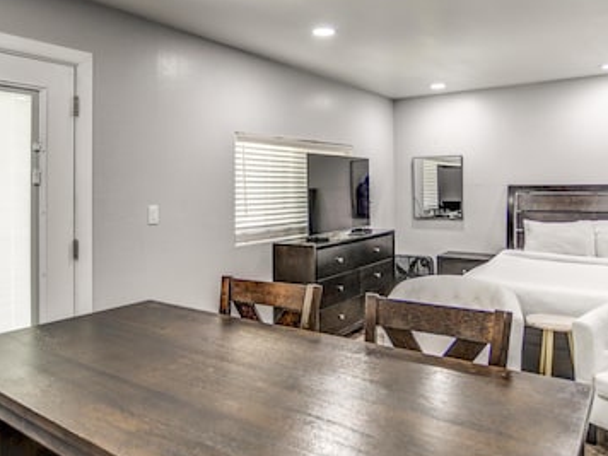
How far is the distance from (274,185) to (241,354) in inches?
116

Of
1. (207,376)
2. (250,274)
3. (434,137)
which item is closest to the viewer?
(207,376)

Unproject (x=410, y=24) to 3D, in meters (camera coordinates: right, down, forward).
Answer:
(0.74, -1.42, 3.39)

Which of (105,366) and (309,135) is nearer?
(105,366)

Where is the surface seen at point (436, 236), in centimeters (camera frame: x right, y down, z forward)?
(160, 8, 615)

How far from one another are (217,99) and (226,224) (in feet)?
3.13

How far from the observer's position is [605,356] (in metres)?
2.75

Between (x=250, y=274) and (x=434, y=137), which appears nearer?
(x=250, y=274)

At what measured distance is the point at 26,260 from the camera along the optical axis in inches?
104

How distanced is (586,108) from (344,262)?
3.06 m

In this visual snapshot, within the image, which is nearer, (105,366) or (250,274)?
(105,366)

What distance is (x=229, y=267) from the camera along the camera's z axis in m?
3.91

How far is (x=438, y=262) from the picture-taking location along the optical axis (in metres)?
5.76

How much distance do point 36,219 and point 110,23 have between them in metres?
1.26

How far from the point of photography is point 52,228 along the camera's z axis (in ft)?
8.91

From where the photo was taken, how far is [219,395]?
1.30 meters

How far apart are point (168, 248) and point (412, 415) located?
8.23 feet

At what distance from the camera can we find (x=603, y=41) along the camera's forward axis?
383 cm

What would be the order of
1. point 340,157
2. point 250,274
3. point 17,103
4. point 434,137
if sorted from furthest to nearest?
point 434,137 → point 340,157 → point 250,274 → point 17,103

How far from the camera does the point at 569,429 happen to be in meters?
1.13

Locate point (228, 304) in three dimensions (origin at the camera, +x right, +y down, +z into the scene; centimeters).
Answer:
(-32, 32, 215)

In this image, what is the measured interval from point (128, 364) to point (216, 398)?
38 cm

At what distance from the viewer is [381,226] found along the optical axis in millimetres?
6105
